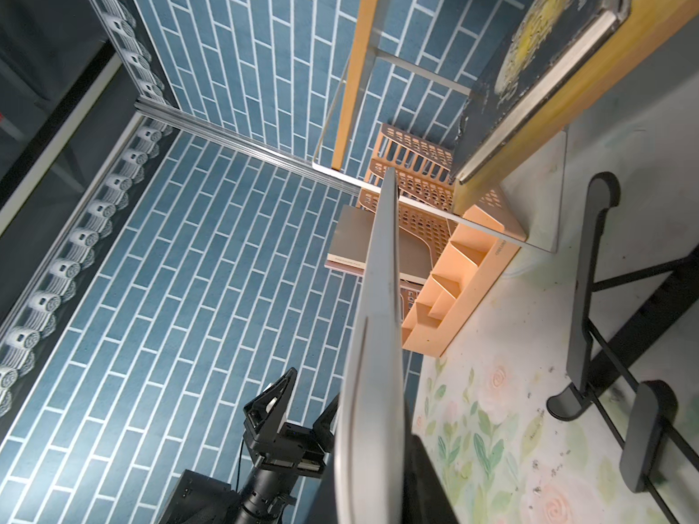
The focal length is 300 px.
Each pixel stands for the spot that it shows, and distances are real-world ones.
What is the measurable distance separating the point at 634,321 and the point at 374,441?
0.352 meters

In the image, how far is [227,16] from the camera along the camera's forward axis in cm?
62.0

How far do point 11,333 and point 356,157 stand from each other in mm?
841

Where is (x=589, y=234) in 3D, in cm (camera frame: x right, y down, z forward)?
(20.0, -2.1, 24.0)

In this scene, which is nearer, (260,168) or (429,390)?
(429,390)

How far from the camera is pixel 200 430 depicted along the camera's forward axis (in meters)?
0.684

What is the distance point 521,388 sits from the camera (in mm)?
402

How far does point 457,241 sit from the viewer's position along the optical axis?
583 millimetres

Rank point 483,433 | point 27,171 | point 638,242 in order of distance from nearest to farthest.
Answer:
point 638,242 → point 483,433 → point 27,171

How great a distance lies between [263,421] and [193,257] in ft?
1.778

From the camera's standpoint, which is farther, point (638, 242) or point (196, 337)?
point (196, 337)

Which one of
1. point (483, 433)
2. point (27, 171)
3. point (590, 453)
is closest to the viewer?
point (590, 453)

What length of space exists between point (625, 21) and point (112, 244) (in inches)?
36.47

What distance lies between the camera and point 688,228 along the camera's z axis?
0.261m

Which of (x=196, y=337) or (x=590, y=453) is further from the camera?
(x=196, y=337)

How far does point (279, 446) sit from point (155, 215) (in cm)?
65.9

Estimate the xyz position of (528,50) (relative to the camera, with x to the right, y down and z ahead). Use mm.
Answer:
(176, -192, 294)

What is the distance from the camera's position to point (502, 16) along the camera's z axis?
51.5cm

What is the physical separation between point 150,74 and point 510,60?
0.814 meters

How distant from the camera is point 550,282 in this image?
41.2 centimetres

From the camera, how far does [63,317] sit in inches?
27.01

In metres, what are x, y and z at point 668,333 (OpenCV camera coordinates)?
(0.287, 0.060, 0.251)

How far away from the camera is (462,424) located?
1.677 ft
